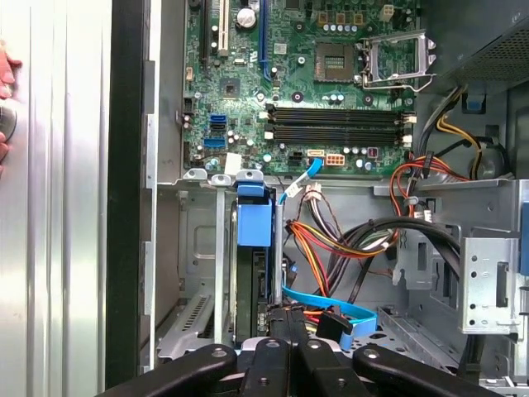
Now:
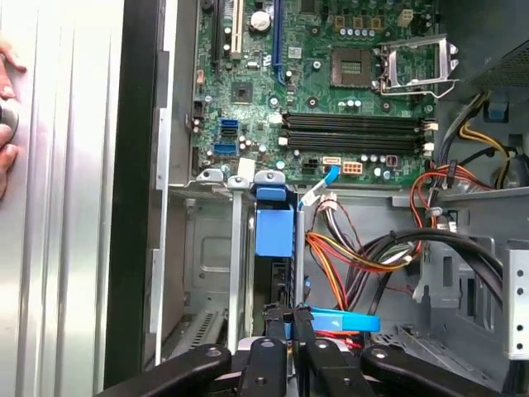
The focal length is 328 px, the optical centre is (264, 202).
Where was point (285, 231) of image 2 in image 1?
[264, 224]
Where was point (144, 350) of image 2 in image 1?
[139, 331]
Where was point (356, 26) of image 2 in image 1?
[339, 22]
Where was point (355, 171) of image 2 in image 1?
[337, 163]
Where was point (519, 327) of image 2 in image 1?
[472, 306]
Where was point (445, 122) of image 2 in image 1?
[425, 114]
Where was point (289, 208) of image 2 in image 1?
[268, 202]
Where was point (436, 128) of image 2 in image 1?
[414, 121]
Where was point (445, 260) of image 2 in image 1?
[420, 246]
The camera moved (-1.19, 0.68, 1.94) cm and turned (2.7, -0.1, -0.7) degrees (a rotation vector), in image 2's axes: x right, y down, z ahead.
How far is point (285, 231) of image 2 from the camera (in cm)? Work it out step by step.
Same point in image 1: (264, 224)
Lens distortion: small
With the camera's turn undone = (264, 224) rotated by (-2.7, 0.1, 0.7) degrees = (264, 240)
Disparity in x = 264 − 285 = -21 px
Pixels from centre = 264 − 264 = 0 px
Depth = (focal length × move right − pixels from centre × move ahead) / disparity = (328 × (-1.19) − 0 × 1.94) / (-21) = (-390.32 − 0) / (-21) = -390.32 / (-21) = 18.6 cm
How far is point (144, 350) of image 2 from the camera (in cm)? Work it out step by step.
Same point in image 1: (139, 331)
Lens distortion: small
With the camera's turn undone = (139, 331) rotated by (-2.7, 0.1, 0.7) degrees = (135, 348)
Disparity in x = 135 − 144 = -9 px, too small to triangulate
Depth by eye ≈ 16.9 cm
